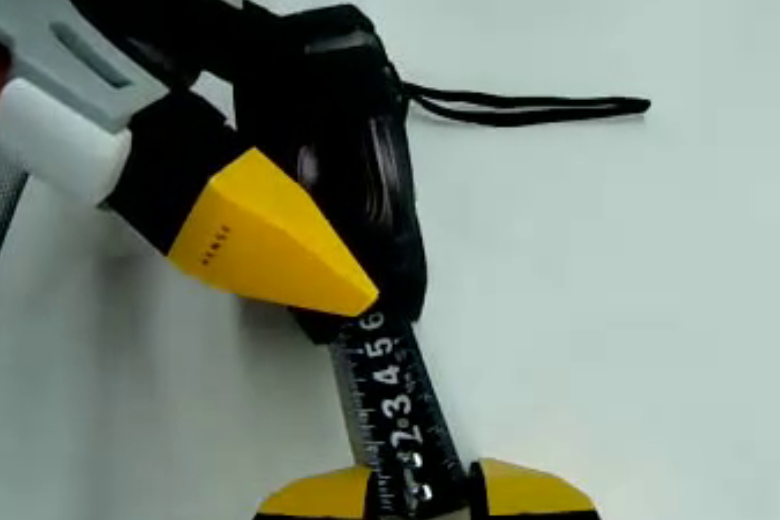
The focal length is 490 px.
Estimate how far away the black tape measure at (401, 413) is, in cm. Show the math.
Actual span ≈ 2.5 cm
Edge pixels: (349, 433), (436, 401)
Span in the image = √((436 − 349)² + (433 − 401)²) = 93 px
Distance from the camera = focal length × actual span ÷ span in the image = 490 × 2.5 ÷ 93 = 13.2 cm
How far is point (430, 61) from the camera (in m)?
0.27
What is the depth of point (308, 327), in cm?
14.5
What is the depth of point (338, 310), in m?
0.12
